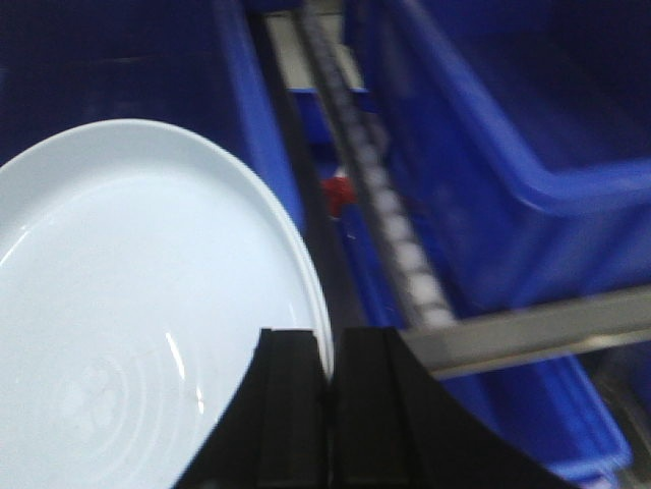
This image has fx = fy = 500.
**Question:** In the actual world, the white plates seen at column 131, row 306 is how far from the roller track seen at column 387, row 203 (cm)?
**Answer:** 38.3

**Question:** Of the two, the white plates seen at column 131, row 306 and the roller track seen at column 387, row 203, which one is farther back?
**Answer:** roller track

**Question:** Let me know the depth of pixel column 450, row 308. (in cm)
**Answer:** 45.8

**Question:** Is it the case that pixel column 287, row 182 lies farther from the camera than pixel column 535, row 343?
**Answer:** no

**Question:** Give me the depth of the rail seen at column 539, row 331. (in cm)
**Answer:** 45.3

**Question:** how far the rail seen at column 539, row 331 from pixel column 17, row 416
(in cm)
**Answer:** 41.6

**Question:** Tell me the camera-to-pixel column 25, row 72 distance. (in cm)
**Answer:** 62.9

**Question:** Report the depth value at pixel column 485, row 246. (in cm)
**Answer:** 40.4

